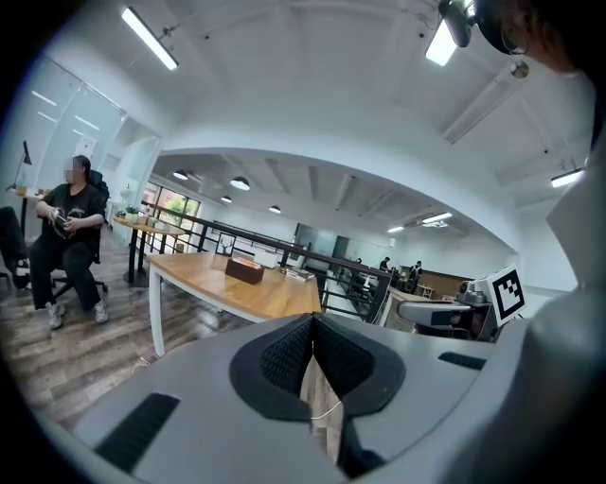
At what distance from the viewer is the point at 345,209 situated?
6144 mm

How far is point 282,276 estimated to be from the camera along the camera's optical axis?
117.0 centimetres

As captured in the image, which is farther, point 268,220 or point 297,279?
point 268,220

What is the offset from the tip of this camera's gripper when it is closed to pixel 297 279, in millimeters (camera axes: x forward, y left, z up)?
(1101, 96, -267)

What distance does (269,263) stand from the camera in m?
1.277

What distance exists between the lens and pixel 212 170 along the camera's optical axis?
16.035ft

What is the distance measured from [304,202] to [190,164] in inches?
191.97

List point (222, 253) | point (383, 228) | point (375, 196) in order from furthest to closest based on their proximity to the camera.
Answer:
point (383, 228) > point (375, 196) > point (222, 253)

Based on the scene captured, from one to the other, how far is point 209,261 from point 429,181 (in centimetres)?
270.7

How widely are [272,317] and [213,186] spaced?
6650 millimetres

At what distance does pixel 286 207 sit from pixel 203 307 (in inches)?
218.38

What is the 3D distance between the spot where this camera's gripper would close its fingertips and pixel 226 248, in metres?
1.335

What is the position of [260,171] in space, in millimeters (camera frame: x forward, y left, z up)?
(5287, 1902, 2862)

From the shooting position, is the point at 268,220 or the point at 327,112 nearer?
the point at 327,112

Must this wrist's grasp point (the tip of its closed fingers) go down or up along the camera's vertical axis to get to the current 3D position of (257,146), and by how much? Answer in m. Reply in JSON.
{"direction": "up", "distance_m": 1.441}

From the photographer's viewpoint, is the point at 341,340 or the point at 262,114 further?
the point at 262,114

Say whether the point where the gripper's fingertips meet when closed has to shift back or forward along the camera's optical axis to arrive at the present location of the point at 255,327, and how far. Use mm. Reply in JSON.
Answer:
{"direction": "back", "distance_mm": 31}

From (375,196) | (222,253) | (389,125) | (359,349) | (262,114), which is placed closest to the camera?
(359,349)

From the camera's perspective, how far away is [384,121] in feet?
5.386

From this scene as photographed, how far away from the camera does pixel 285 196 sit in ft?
21.039

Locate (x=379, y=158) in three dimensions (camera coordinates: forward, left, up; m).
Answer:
(1.645, -0.950, 1.128)

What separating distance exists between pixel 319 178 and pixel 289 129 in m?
3.375

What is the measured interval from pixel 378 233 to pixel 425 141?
474.9 centimetres

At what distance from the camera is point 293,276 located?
1228 mm

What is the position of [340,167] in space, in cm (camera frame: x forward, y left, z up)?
(173.7, -42.4, 98.2)

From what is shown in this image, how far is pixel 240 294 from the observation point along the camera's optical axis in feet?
2.031

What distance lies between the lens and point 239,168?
4927mm
